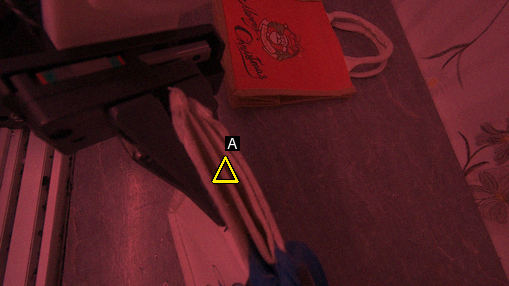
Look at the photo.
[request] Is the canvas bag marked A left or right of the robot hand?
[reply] Left
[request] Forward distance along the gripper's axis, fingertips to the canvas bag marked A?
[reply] 0.7 in
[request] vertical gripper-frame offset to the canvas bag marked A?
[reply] 1.9 in up
